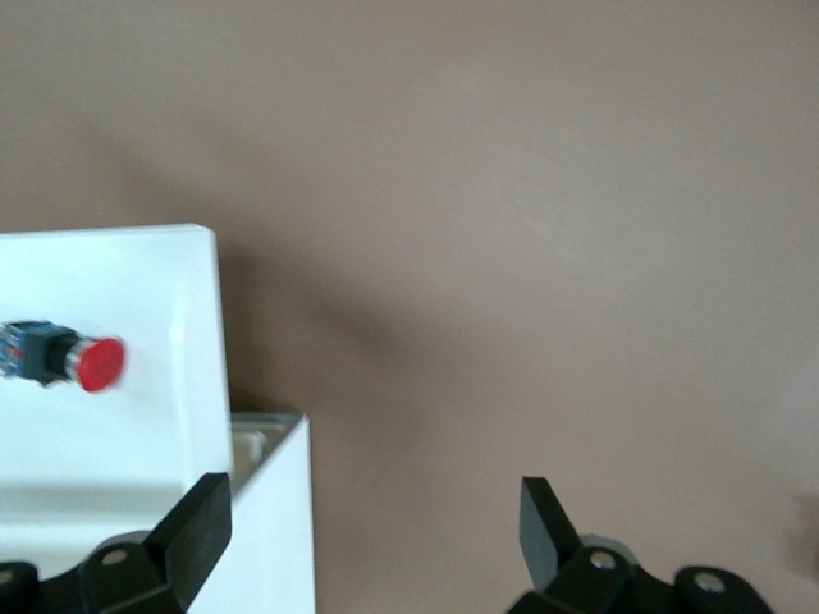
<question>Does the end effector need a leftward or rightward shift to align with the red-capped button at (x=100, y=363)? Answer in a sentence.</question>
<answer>In this image, the red-capped button at (x=100, y=363) sits on the gripper's left.</answer>
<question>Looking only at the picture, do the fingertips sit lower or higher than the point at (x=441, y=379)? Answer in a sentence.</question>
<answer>In the picture, the fingertips appear lower than the point at (x=441, y=379).</answer>
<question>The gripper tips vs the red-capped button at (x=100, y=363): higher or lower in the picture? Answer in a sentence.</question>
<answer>In the picture, the gripper tips appear lower than the red-capped button at (x=100, y=363).</answer>
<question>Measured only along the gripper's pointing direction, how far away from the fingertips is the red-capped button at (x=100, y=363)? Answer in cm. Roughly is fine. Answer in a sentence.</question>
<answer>Depth-wise, along the approach, the red-capped button at (x=100, y=363) lies in front of the fingers by 18 cm.</answer>
